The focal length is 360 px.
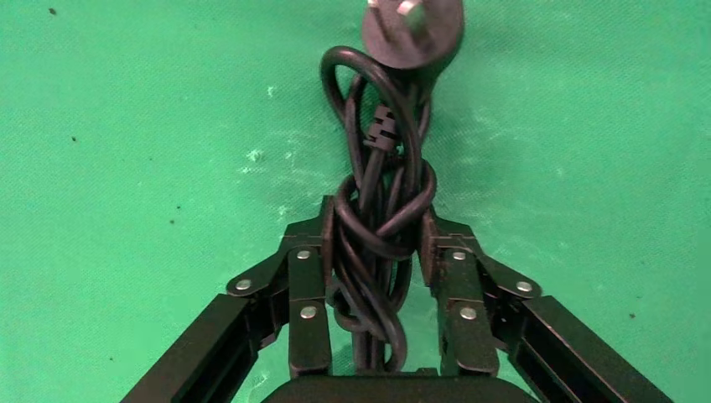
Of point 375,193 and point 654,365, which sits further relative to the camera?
point 654,365

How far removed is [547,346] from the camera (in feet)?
0.31

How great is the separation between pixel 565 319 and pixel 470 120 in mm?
112

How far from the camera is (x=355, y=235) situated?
0.464 ft

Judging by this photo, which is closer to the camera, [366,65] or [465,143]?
[366,65]

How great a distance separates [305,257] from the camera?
0.12 meters

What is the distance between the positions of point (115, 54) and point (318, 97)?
0.10 meters

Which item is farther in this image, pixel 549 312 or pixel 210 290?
pixel 210 290

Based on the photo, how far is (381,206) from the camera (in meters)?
0.15

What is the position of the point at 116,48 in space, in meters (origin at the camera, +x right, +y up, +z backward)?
(-0.116, 0.075, -0.180)

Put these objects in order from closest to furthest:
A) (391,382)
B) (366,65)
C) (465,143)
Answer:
(391,382), (366,65), (465,143)

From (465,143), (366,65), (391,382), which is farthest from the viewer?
(465,143)

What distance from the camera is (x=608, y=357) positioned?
0.277 feet

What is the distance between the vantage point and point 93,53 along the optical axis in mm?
182

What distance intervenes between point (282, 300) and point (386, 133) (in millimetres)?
75

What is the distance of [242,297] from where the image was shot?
10.3 centimetres

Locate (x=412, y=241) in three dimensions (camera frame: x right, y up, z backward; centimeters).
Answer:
(2.6, -1.7, -15.1)

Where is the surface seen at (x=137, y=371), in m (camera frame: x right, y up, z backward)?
(-0.141, -0.112, -0.241)

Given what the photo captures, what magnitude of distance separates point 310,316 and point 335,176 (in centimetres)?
10.6

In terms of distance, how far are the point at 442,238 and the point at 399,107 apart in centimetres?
5.2

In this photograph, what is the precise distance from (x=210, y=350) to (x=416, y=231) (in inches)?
3.63

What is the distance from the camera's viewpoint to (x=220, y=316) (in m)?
0.10

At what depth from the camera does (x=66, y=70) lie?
0.608 feet
